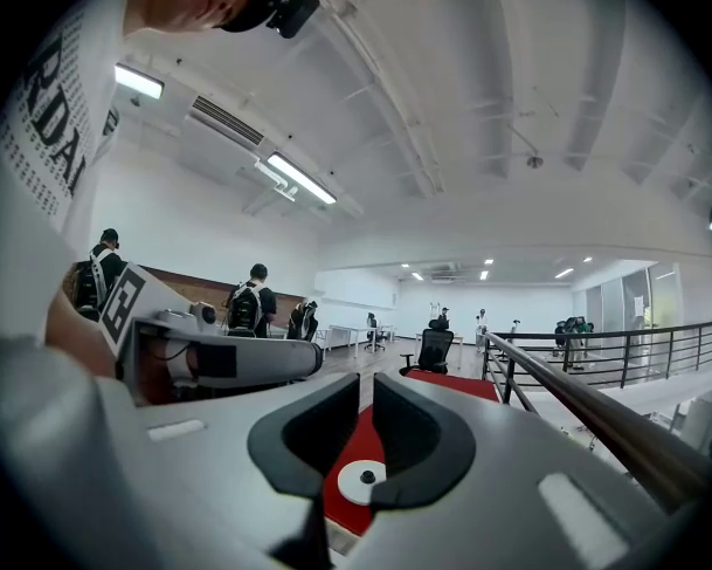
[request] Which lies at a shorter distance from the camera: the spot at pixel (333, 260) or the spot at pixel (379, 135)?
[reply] The spot at pixel (379, 135)
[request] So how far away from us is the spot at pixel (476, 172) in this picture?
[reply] 2.16 m
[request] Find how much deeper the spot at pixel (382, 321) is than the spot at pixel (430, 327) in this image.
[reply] 3.22 m
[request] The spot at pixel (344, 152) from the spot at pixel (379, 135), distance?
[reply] 0.54 m
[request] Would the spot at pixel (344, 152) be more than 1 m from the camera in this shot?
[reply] Yes
